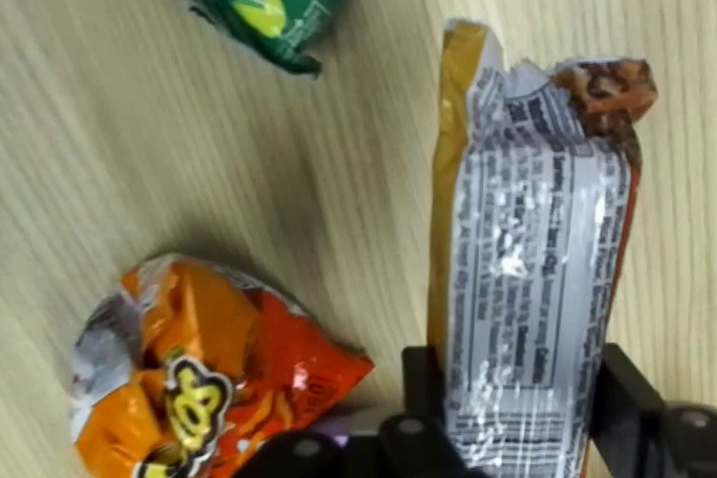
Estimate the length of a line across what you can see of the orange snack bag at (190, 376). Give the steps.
Physical size ≈ 8.9 cm
Opposite edges: (89, 471), (282, 290)
Size in the image = √((282 − 89)² + (471 − 290)²) = 265 px
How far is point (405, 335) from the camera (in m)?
0.278
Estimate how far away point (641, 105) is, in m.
0.146
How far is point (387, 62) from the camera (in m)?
0.223
